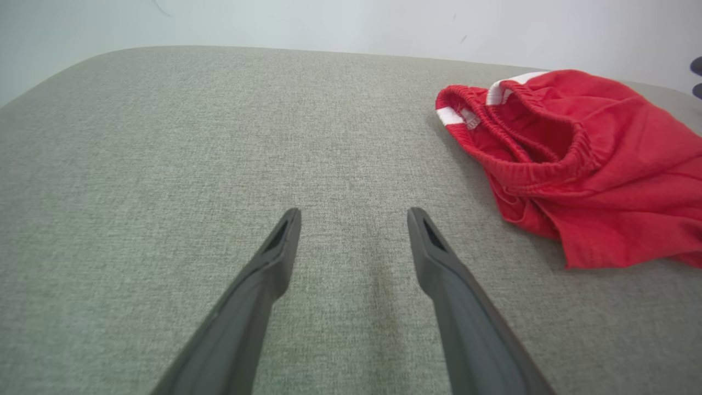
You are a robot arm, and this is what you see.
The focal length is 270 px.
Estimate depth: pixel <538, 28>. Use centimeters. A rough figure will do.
49 cm
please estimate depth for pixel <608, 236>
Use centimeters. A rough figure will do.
13 cm
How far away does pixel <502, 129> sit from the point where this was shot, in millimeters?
172 mm
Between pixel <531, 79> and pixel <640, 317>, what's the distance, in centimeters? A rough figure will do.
16 cm
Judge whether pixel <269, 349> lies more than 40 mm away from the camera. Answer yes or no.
yes
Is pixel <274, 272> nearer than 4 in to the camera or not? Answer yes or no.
yes
